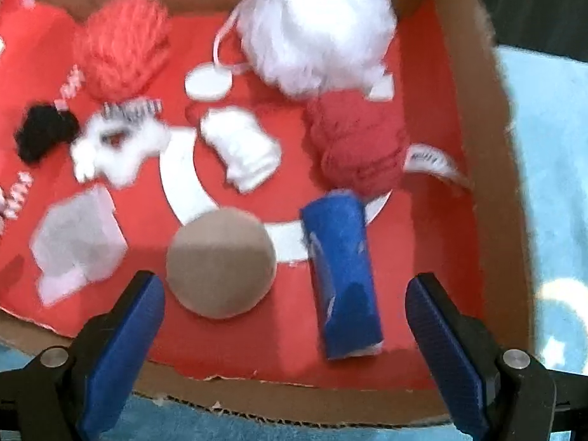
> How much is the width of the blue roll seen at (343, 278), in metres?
0.027 metres
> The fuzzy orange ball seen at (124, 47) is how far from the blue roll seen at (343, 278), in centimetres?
18.6 centimetres
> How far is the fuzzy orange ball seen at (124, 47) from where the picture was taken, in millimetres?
222 millimetres
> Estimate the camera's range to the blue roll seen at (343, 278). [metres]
0.161 metres
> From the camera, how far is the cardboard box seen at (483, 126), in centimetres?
15.3 centimetres
